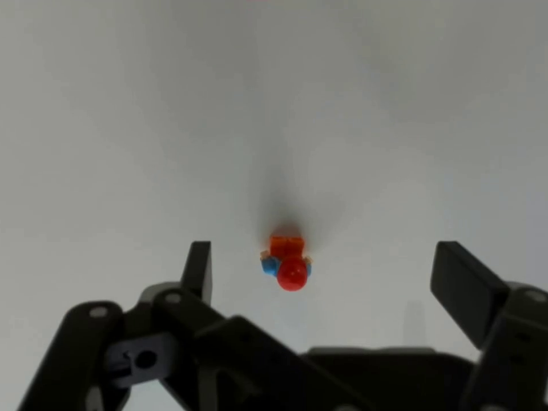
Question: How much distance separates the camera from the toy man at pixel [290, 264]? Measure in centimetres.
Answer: 17.5

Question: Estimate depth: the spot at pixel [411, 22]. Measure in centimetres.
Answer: 18.1

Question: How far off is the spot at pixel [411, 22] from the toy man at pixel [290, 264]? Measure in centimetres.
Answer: 11.4

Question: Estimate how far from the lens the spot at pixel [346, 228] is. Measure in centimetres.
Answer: 19.8

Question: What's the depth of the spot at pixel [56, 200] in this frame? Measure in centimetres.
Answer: 18.5

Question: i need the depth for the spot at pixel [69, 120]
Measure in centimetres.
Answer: 17.9

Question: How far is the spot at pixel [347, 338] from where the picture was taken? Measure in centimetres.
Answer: 21.0

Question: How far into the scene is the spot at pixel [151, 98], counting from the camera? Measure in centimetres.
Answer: 17.9

